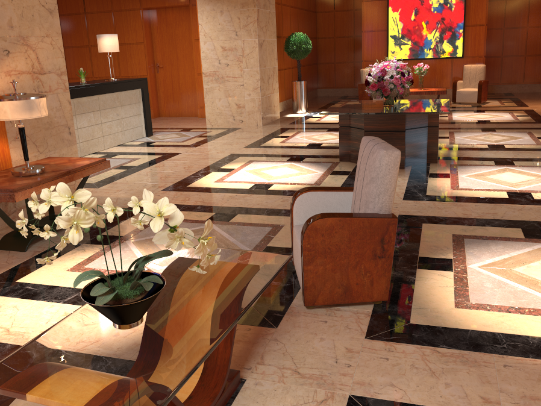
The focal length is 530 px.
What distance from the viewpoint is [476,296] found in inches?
132

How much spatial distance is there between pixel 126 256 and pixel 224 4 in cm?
798

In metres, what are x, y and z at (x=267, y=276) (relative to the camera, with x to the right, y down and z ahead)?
(-0.02, 0.35, 2.59)

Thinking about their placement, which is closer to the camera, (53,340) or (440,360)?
(53,340)

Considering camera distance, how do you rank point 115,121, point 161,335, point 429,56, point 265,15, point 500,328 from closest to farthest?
point 161,335
point 500,328
point 115,121
point 265,15
point 429,56

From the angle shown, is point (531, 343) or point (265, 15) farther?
point (265, 15)

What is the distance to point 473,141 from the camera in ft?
28.0

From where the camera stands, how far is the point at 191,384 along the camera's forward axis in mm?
2435

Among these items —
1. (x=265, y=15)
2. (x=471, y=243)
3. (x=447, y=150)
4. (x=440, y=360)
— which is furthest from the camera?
(x=265, y=15)

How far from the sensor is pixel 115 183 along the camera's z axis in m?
6.81

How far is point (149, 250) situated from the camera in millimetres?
4406

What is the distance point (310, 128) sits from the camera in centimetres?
1069

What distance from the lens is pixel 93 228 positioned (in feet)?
16.6

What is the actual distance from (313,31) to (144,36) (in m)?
5.94

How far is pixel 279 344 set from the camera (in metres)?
2.92

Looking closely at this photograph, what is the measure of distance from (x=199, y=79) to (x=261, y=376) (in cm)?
1110

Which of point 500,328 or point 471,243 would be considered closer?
point 500,328

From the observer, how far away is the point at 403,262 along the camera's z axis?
393cm

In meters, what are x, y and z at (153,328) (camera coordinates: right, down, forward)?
(-0.47, 0.50, 2.15)

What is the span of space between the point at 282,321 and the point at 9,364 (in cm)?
158

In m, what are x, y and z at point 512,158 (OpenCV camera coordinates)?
(3.26, -0.60, 7.15)

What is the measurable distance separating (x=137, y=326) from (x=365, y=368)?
3.84ft

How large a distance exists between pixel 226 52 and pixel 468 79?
21.5 feet
